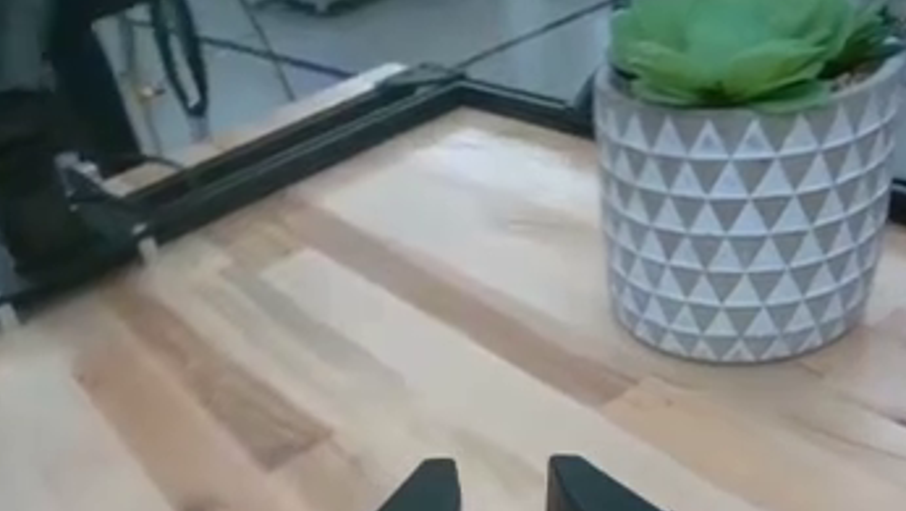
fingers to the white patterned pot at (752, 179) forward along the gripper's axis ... 25.4 cm
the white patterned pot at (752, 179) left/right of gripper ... right
